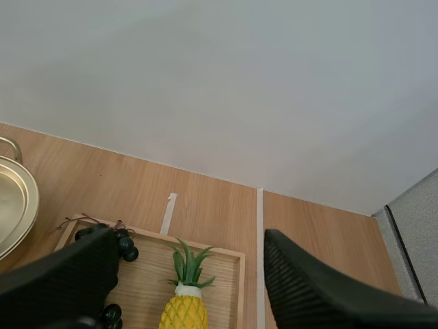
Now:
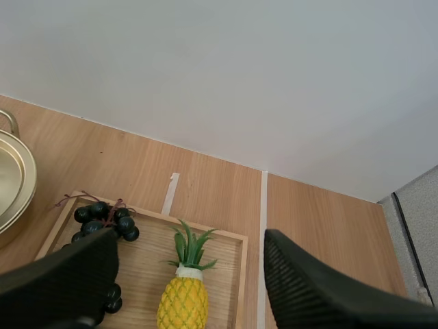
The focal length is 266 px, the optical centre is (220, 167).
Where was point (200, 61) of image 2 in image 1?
[193, 87]
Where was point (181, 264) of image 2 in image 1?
[179, 283]
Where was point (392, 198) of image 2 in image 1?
[385, 211]
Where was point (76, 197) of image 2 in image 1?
[77, 220]
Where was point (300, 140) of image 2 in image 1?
[292, 158]
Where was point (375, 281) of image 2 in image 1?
hidden
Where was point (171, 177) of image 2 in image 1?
[169, 198]
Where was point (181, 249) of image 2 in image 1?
[179, 267]
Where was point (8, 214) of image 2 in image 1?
[10, 240]
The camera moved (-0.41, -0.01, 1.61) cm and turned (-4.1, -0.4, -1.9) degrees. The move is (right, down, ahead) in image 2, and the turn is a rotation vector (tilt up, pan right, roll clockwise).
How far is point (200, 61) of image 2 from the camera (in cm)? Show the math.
Match in image 1: (193, 87)
Lens distortion: small
With the camera's turn undone = (193, 87) rotated by (4.1, 0.4, 1.9) degrees = (197, 65)
Disparity in y = 65 - 61 = 4 px, too small to triangulate
Depth by eye ~ 35.9 cm
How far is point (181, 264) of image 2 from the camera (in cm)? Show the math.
Match in image 1: (179, 283)
Lens distortion: small
With the camera's turn undone = (179, 283) rotated by (4.1, 0.4, 1.9) degrees = (179, 260)
Disparity in y = 260 - 264 = -4 px, too small to triangulate
Depth by eye ~ 32.3 cm
